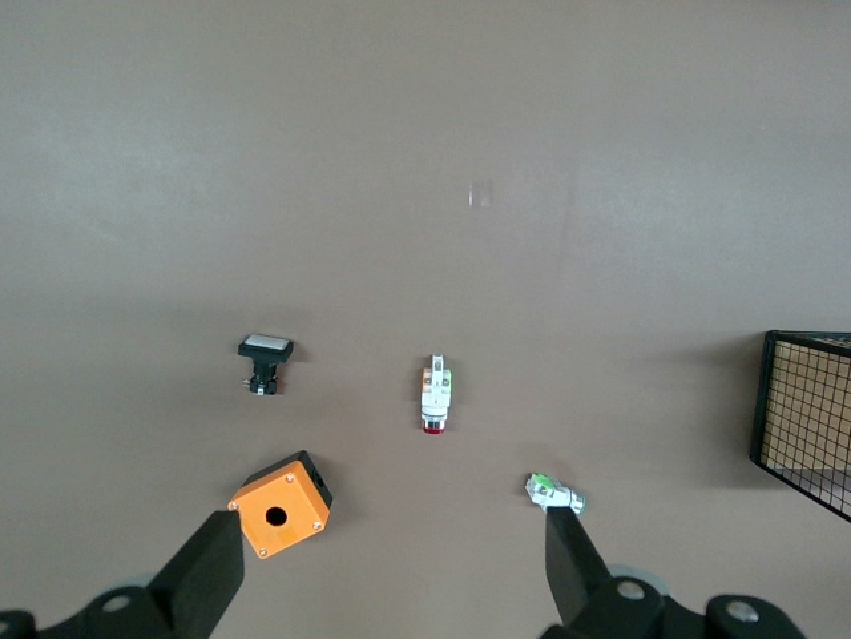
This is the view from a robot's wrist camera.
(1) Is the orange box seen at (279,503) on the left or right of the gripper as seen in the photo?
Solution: Left.
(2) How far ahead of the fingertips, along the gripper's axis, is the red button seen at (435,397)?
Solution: About 377 mm.
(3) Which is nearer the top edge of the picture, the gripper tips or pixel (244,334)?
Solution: Pixel (244,334).
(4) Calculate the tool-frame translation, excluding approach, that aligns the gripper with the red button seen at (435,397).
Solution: 16 mm right, then 47 mm down.
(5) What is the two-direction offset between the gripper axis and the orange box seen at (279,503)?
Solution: 143 mm left, then 151 mm down.
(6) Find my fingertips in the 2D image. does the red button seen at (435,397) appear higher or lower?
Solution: Higher.
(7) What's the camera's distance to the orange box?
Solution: About 524 mm.
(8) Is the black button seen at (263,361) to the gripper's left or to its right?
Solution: Left.
